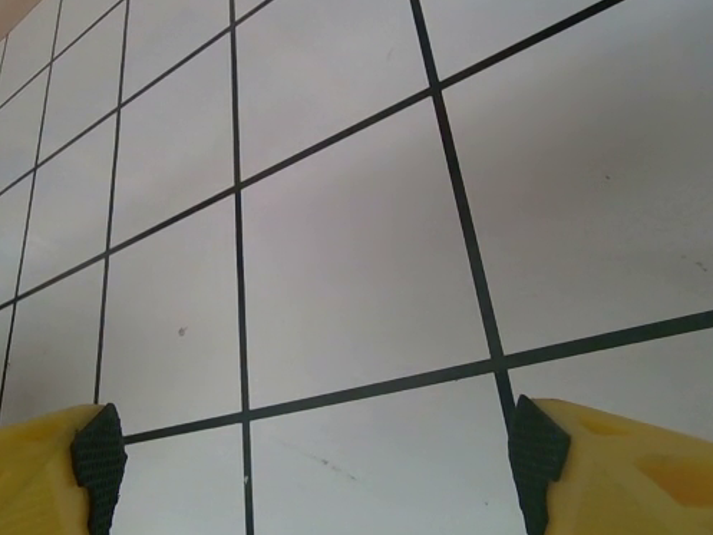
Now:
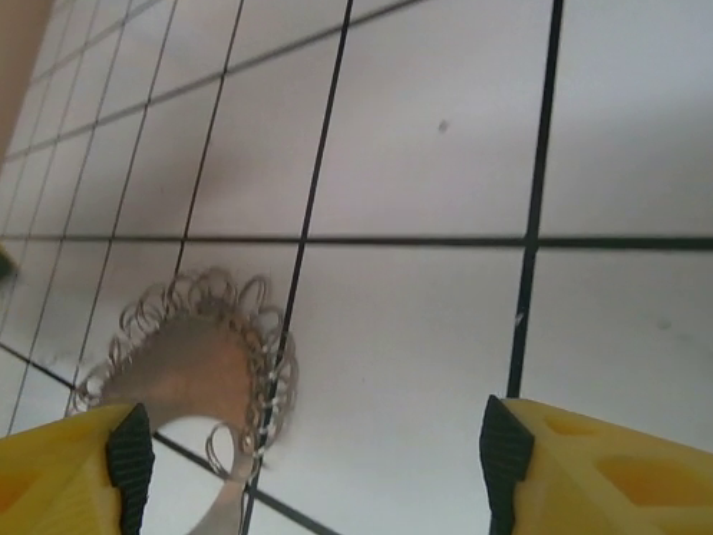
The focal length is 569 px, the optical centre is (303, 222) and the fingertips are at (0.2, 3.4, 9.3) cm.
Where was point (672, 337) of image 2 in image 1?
[330, 470]
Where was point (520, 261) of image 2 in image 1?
[240, 432]
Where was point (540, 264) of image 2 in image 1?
[253, 431]
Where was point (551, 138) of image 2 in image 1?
[247, 335]
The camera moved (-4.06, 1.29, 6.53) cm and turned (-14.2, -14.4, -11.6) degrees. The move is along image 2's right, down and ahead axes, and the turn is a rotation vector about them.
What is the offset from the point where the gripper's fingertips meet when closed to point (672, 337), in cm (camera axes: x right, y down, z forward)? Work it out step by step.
Match in image 1: (330, 470)
Lens distortion: small
With the camera's turn undone = (330, 470) rotated by (14.2, 14.4, 11.6) degrees = (435, 336)
Parallax in x = 435 - 672 = -237 px
Pixels from centre = 435 - 303 = 132 px
Depth = (focal length * move right - pixels from centre * move ahead) / parallax = (569 * (-4.06) - 132 * 6.53) / (-237) = (-2310.14 - 861.96) / (-237) = -3172.1 / (-237) = 13.4 cm
Right of the camera = (x - centre x) * depth / focal length = (672 - 303) * 13.4 / 569 = 8.7 cm
Down from the camera = (y - centre y) * depth / focal length = (337 - 222) * 13.4 / 569 = 2.7 cm
Offset = (right, down, depth) - fingertips = (8.7, 2.7, 13.4) - (0.2, 3.4, 9.3) = (8.5, -0.7, 4.1) cm
If I closed now, would that point be between the fingertips? no
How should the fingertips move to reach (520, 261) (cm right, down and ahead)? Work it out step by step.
Match in image 1: (240, 432)
Lens distortion: small
With the camera's turn undone = (240, 432) rotated by (14.2, 14.4, 11.6) degrees = (358, 281)
Parallax in x = 358 - 520 = -162 px
Pixels from centre = 358 - 303 = 55 px
Depth = (focal length * move right - pixels from centre * move ahead) / parallax = (569 * (-4.06) - 55 * 6.53) / (-162) = (-2310.14 - 359.15) / (-162) = -2669.29 / (-162) = 16.5 cm
Right of the camera = (x - centre x) * depth / focal length = (520 - 303) * 16.5 / 569 = 6.3 cm
Down from the camera = (y - centre y) * depth / focal length = (261 - 222) * 16.5 / 569 = 1.1 cm
Offset = (right, down, depth) - fingertips = (6.3, 1.1, 16.5) - (0.2, 3.4, 9.3) = (6.1, -2.3, 7.2) cm
If I closed now, would that point be between the fingertips? no
